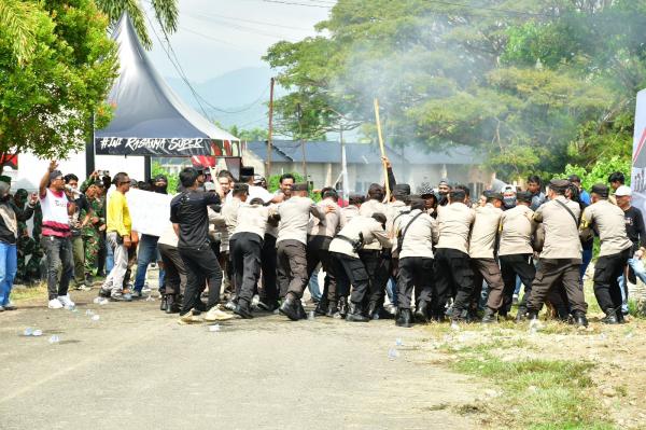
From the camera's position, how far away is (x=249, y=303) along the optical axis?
1389 centimetres

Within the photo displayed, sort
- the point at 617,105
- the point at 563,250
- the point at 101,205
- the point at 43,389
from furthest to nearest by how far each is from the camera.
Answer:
1. the point at 617,105
2. the point at 101,205
3. the point at 563,250
4. the point at 43,389

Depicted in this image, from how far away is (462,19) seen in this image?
4469 centimetres

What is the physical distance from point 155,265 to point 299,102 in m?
26.7

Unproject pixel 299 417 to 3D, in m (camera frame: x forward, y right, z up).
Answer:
(7.68, -0.17, -1.45)

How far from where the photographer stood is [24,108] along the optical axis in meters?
16.8

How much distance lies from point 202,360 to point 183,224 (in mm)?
3430

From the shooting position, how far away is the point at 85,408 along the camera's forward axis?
7.86m

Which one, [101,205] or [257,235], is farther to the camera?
[101,205]

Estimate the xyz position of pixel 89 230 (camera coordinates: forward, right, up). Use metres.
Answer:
(18.12, -3.93, -0.25)

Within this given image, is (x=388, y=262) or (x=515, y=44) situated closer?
(x=388, y=262)

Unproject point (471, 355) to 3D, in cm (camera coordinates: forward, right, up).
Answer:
(1099, 151, -143)

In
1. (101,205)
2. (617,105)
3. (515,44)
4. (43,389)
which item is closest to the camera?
(43,389)

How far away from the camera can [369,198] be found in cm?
1486

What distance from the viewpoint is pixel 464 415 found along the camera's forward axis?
7.97 metres

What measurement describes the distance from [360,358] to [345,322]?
3290 millimetres

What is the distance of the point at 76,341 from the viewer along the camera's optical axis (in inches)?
457

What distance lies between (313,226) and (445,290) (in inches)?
79.7

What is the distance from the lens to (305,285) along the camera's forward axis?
13.8m

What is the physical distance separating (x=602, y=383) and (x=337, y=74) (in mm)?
37528

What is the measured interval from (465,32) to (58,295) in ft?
102

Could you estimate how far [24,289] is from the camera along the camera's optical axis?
1731 cm

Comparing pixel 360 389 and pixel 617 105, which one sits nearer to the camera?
pixel 360 389
